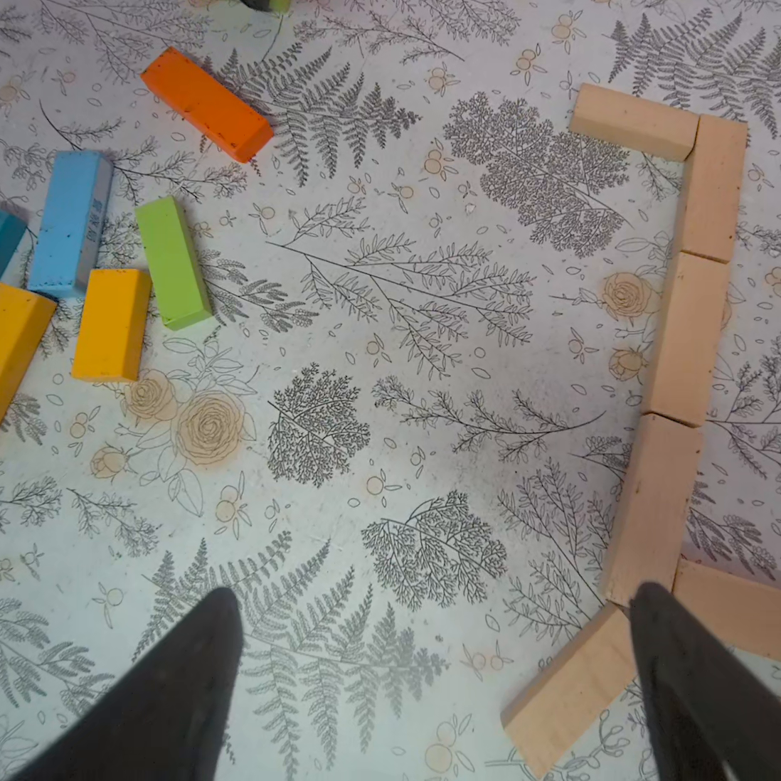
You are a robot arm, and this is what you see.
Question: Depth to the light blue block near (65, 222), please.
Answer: 28.9 centimetres

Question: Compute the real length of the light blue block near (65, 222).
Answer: 9.0 centimetres

